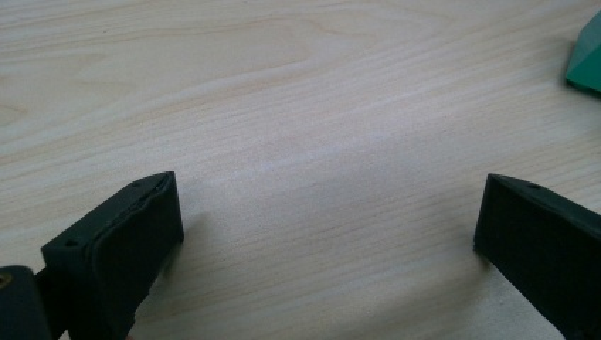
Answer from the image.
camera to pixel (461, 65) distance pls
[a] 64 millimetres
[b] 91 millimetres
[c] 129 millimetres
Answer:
[c] 129 millimetres
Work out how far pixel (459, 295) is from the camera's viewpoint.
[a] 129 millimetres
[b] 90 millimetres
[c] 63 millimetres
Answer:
[b] 90 millimetres
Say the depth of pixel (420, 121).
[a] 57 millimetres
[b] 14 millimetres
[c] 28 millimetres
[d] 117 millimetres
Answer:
[d] 117 millimetres
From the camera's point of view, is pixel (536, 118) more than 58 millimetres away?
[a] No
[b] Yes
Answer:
[b] Yes
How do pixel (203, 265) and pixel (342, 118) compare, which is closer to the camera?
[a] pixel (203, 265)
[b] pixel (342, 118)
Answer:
[a] pixel (203, 265)
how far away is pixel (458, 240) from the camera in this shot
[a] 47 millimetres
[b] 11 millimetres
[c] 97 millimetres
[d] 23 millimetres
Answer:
[c] 97 millimetres
